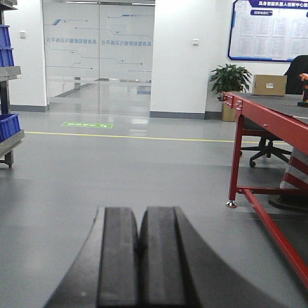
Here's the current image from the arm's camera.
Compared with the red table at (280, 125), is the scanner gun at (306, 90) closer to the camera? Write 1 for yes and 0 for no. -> 0
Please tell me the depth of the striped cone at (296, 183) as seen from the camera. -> The depth of the striped cone at (296, 183) is 2.29 m.
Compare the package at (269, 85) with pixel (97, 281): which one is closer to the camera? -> Of pixel (97, 281) and the package at (269, 85), the one nearer the lens is pixel (97, 281).
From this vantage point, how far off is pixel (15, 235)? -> Along the camera's viewing axis, pixel (15, 235) is 1.80 m out.
